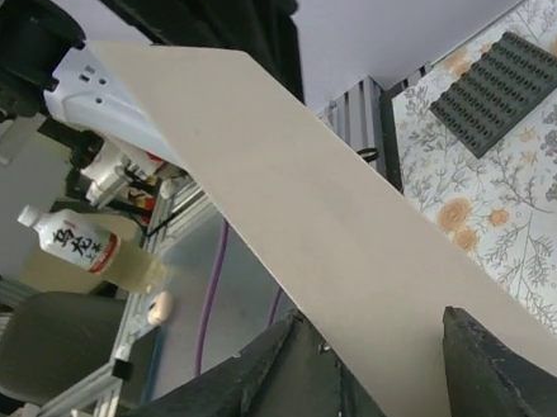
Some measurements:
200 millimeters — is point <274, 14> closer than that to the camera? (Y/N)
N
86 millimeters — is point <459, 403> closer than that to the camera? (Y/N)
N
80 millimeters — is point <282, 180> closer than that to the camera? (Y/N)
N
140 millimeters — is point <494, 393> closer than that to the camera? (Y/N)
Y
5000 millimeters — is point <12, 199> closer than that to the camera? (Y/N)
Y
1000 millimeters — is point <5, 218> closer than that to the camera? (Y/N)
N
